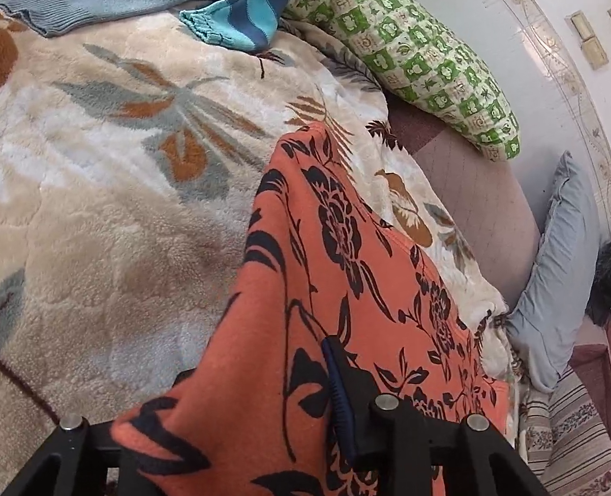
[request] Compare the depth of the point at (399, 321) and the green patterned pillow at (415, 57); which is closer to the camera? Reply in plain English.
[reply] The point at (399, 321) is the nearer one.
[request] I'd like to know the distance between the blanket at (18, 220) and the point at (299, 63). Measure in cm. Reply in plain English.
[reply] Around 37.9 centimeters.
